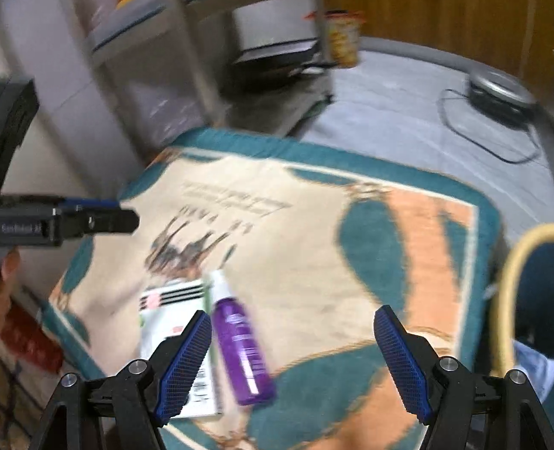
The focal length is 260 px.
Please determine how far apart the purple bottle @ [241, 347] and the surface at [204, 304] are. Use cm.
about 6 cm

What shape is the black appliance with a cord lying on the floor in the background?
Round

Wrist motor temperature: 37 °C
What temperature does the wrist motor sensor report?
37 °C

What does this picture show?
A robot gripper reaches over a table with a map-like printed cover, on which a bottle and a pale packet lie, with a metal rack and a tiled floor behind.

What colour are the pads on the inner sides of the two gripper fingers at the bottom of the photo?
The pads are blue.

